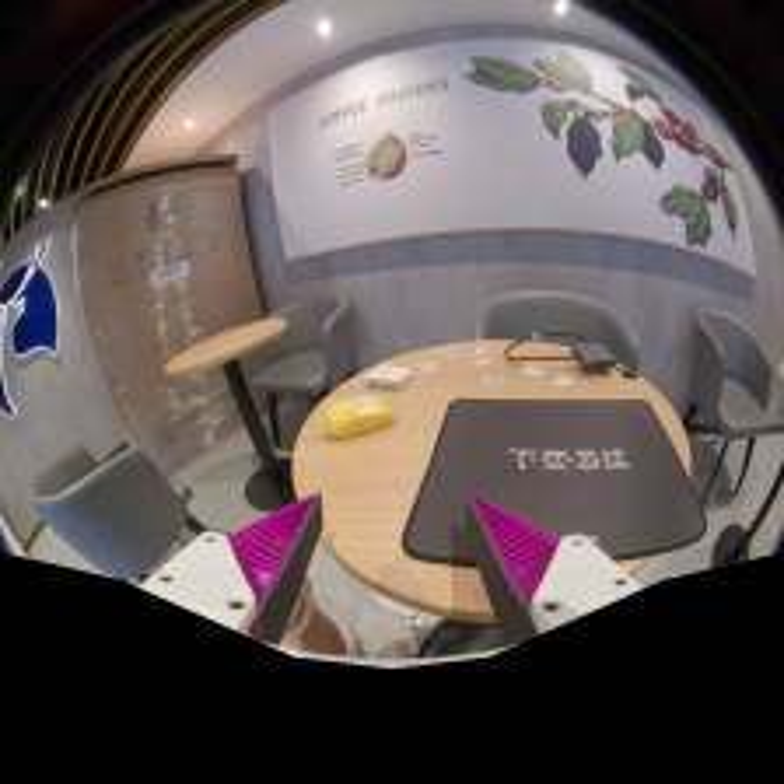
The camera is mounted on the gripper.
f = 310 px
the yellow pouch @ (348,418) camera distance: 38 cm.
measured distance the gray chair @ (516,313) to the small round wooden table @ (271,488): 143 cm.
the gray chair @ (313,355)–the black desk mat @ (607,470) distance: 182 cm.
